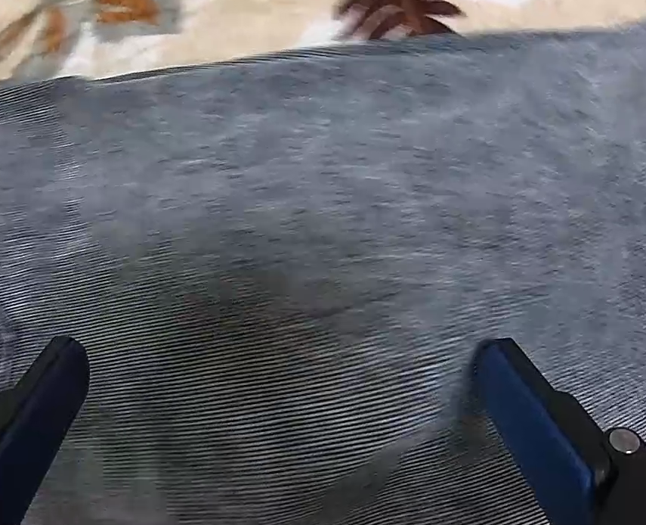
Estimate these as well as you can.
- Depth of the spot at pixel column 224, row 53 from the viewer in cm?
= 17.9
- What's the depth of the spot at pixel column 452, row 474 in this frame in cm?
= 10.8
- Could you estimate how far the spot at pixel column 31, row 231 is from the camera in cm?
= 13.9
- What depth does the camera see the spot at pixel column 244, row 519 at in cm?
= 10.8
